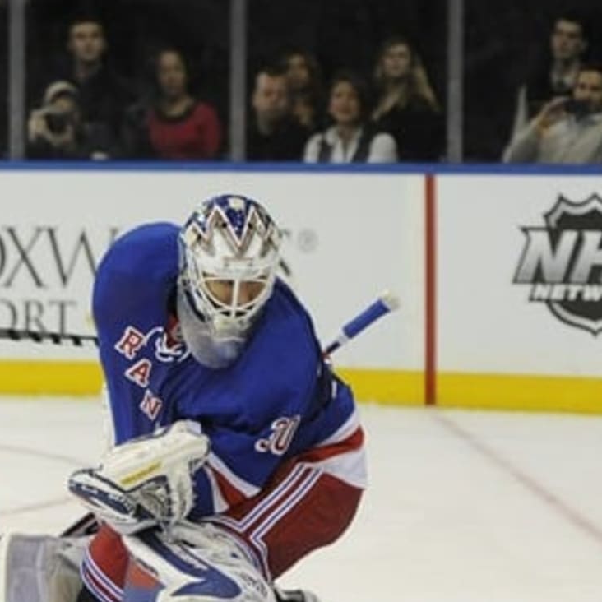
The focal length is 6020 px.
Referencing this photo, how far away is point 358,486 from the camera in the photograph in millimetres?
8717

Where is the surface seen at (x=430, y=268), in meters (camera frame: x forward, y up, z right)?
(16.34, 0.09, 0.35)

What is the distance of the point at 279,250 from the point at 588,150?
8.78 meters

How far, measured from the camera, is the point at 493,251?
1628 cm

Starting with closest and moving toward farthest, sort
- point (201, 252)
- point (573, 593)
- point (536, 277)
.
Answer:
point (201, 252)
point (573, 593)
point (536, 277)

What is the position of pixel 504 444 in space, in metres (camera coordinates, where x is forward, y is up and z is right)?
(14.75, -0.35, 0.50)

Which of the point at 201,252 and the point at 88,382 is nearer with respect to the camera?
the point at 201,252

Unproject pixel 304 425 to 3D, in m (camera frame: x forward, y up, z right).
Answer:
(8.56, -0.18, 0.01)

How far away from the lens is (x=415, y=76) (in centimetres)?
1749

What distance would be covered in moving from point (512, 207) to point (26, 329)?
4.84 feet

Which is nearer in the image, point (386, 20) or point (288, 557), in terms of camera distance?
point (288, 557)

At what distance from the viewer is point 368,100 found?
17.5m

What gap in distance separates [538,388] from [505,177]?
60 centimetres

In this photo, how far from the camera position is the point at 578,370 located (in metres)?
16.1

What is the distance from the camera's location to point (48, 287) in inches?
657

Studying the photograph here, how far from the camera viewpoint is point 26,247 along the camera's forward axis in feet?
54.9

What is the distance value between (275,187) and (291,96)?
1.01 metres

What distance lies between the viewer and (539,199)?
16280 millimetres

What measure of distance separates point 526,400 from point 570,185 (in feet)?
1.95

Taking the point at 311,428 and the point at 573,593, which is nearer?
the point at 311,428

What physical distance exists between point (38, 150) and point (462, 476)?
4.49 m

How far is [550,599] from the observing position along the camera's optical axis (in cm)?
1003

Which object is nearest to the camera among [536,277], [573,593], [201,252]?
[201,252]
